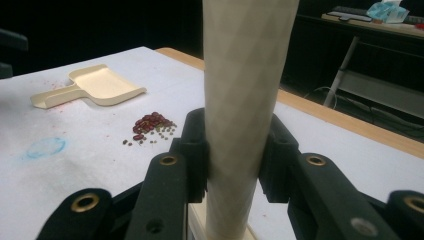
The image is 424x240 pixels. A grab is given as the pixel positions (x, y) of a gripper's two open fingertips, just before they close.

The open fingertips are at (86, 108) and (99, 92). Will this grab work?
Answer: Yes

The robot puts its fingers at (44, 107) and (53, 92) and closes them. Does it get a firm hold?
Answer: No

